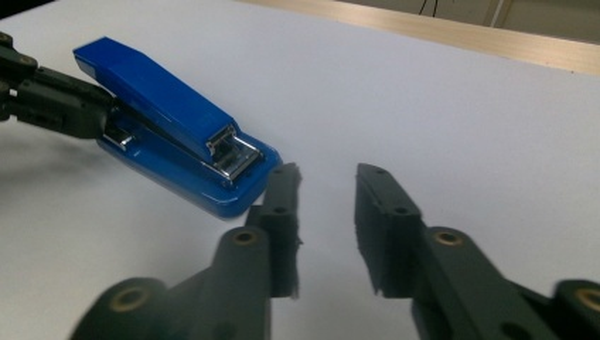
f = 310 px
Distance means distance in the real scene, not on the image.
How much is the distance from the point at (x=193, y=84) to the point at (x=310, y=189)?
Approx. 14.9cm.
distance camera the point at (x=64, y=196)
Approx. 18.0cm.
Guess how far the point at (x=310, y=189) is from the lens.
Approx. 16.9cm.
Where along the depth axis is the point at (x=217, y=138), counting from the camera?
Approx. 15.5cm.
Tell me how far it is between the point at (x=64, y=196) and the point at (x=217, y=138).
Approx. 10.5cm.
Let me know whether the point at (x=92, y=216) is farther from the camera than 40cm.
No.
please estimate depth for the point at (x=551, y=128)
Approx. 18.5cm.
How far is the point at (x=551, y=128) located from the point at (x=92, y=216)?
Approx. 27.2cm.
